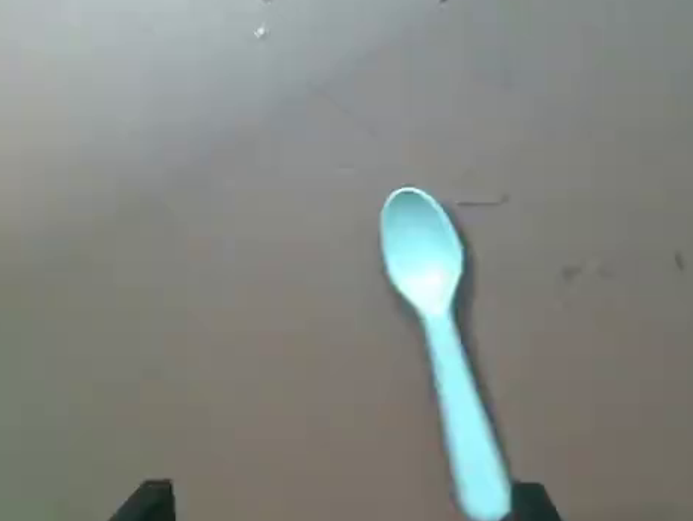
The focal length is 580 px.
need the TCP aimed at the flat-lying spoon near 440,346, camera frame up or down? up
Relative to the TCP, is the flat-lying spoon near 440,346 off to the right? yes
Does the TCP fall short of the flat-lying spoon near 440,346 after 6 centimetres along its heading? yes
